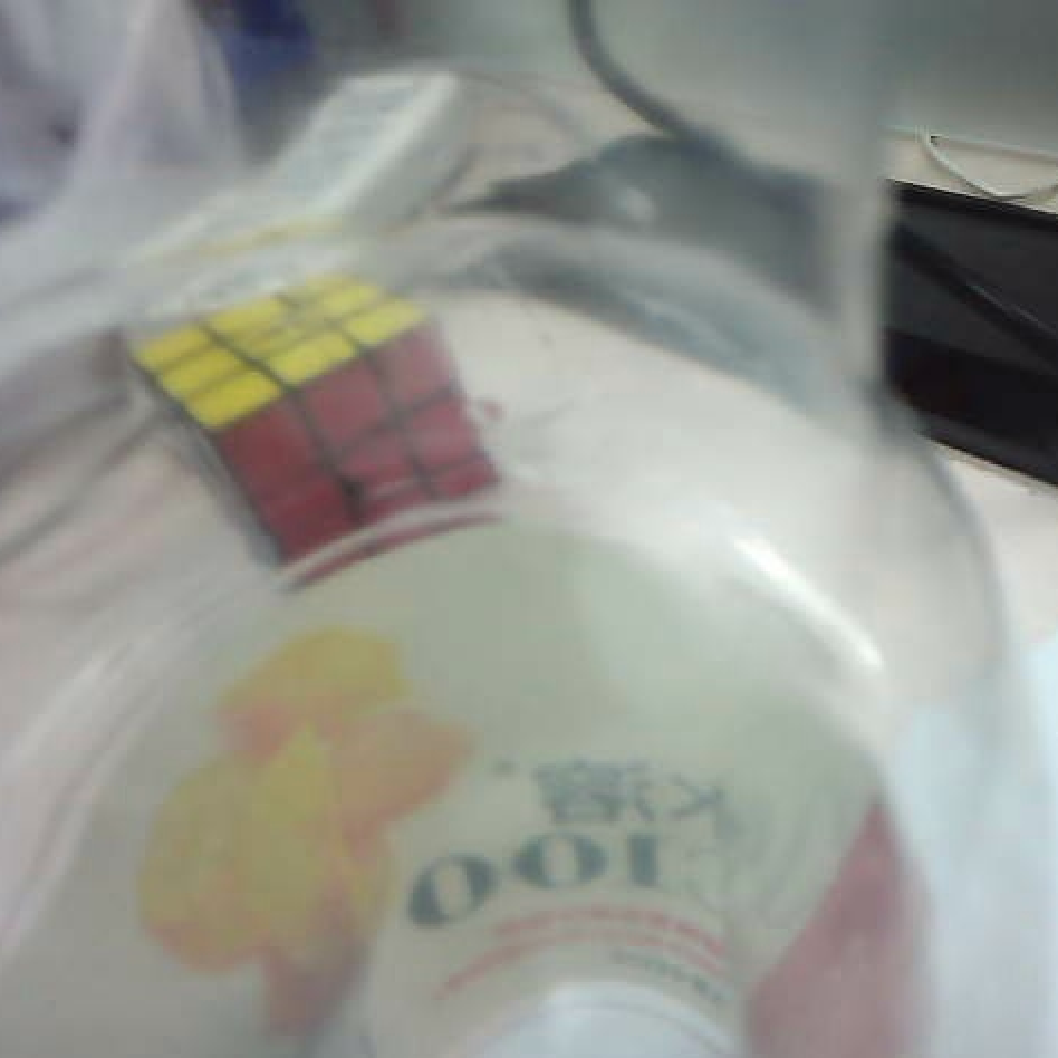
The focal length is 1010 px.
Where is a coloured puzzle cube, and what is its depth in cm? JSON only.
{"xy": [322, 391], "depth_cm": 21.9}
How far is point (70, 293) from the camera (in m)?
0.32
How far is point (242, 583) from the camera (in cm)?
25.9
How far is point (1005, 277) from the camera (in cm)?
29.4
